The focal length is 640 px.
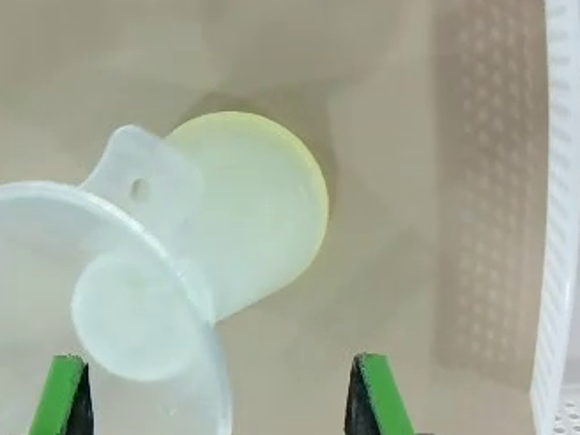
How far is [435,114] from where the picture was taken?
0.337 meters

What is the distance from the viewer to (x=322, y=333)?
37.5cm

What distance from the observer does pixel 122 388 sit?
204 millimetres

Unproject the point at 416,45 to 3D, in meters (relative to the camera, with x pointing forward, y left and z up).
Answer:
(0.329, -0.068, 0.090)

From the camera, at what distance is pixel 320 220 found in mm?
339

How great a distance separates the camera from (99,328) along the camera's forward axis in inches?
7.98

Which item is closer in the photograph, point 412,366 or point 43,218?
point 43,218

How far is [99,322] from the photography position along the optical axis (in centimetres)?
20.2

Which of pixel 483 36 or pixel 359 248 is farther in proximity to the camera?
pixel 359 248

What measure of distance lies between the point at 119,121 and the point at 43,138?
0.052 meters

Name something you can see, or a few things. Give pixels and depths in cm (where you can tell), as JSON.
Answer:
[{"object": "funnel", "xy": [80, 345]}, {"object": "yellow disc", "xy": [269, 198], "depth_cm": 29.5}]

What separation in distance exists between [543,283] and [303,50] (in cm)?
18.6

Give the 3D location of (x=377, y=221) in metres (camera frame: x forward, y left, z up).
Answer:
(0.355, -0.049, -0.003)

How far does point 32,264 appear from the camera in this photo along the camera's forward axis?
7.12 inches

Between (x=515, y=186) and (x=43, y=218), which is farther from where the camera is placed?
(x=515, y=186)

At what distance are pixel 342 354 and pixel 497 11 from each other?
0.700 ft

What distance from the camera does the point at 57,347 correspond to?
19.8 centimetres

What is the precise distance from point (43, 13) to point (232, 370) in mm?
246
